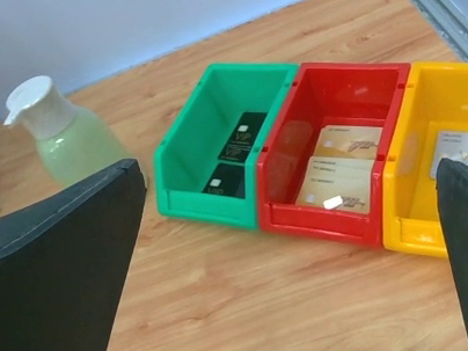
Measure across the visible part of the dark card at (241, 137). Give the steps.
Real size ~ 6.7 cm
Endpoints: (231, 160), (254, 112)
Apparent size = sqrt((254 - 231)**2 + (160 - 112)**2) = 53 px
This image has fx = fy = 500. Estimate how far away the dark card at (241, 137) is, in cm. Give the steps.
Depth = focal length * real size / apparent size = 500 * 6.7 / 53 = 63.2 cm
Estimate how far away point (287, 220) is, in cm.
46.0
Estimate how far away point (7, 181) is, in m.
0.687
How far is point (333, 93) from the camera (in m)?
0.543
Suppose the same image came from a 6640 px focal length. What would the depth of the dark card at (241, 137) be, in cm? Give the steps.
Depth = focal length * real size / apparent size = 6640 * 6.7 / 53 = 839.4 cm
